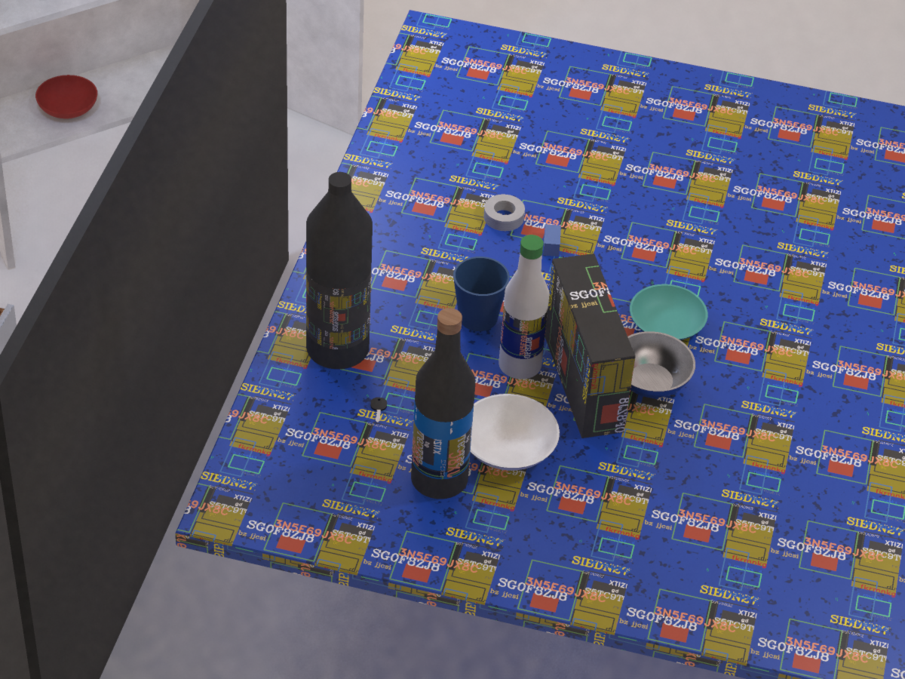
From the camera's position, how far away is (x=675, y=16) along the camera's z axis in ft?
15.47

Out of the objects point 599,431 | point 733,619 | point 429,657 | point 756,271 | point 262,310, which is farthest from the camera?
point 262,310

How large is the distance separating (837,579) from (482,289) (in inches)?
26.11

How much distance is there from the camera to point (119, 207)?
120.01 inches

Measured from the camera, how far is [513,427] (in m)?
3.00

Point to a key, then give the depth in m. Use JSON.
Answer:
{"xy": [378, 407], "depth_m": 3.016}

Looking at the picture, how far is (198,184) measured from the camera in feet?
11.21

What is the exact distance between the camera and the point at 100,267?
3.02m

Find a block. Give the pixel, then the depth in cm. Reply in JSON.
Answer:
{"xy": [551, 240], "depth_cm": 323.5}

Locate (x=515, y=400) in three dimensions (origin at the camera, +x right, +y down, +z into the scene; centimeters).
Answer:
(8.5, 8.3, 300.3)

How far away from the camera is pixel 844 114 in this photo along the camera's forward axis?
350.6 centimetres

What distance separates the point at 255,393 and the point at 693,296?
0.64 m

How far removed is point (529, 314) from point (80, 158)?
159.8 centimetres

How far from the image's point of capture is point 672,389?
9.887 feet

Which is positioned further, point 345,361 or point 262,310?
point 262,310

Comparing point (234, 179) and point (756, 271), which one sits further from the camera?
point (234, 179)

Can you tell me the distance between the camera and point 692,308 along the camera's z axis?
10.389 ft

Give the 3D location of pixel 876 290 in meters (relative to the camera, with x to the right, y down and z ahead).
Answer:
(0.617, -0.071, 3.227)

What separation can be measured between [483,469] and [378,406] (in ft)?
0.58
